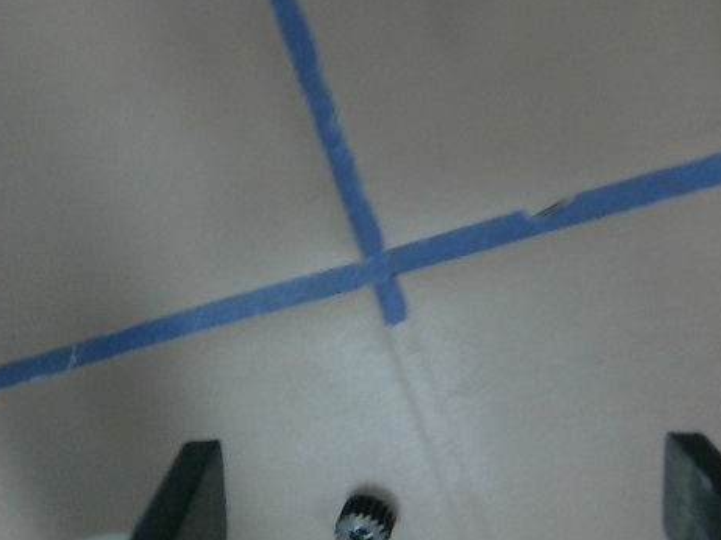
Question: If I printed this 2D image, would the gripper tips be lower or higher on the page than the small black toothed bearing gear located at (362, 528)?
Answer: Higher

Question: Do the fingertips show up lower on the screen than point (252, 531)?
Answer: Nope

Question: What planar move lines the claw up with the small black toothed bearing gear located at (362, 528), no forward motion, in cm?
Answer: Left: 2.1 centimetres, down: 8.8 centimetres

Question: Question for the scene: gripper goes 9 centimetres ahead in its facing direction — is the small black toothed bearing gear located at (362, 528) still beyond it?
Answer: Yep

